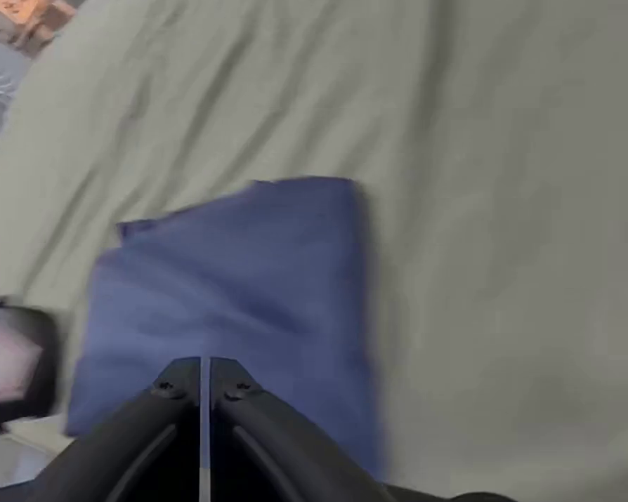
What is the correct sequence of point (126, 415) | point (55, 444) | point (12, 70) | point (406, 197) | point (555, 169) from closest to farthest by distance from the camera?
point (126, 415) → point (555, 169) → point (406, 197) → point (55, 444) → point (12, 70)

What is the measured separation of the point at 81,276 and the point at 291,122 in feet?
0.897

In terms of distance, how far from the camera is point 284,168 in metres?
0.288

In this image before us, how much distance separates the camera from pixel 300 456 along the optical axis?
0.236 feet

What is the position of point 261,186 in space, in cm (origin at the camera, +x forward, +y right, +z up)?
(27.9, -3.6, 4.6)

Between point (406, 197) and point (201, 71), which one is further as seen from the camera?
point (201, 71)

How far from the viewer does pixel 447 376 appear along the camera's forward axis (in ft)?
0.640

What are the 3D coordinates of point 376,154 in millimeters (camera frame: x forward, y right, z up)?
(256, 42, 61)

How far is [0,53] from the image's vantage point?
2021mm

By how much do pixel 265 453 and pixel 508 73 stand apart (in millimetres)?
253

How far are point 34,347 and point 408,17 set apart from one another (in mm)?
322

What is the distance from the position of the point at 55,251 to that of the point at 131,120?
19.5 cm

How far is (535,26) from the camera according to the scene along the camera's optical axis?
224mm

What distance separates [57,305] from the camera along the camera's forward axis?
0.386 metres

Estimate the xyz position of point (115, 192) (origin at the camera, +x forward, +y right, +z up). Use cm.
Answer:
(39.3, -21.4, 6.2)

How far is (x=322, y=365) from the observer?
21.9 cm

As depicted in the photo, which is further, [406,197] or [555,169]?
[406,197]

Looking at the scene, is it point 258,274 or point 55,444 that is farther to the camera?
point 55,444

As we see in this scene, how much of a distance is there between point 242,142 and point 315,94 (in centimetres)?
7.3

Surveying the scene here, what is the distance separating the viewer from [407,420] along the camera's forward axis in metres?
0.197

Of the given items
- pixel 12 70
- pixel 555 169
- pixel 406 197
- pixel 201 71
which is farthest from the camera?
pixel 12 70

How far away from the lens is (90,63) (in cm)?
62.7

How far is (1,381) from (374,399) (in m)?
0.174
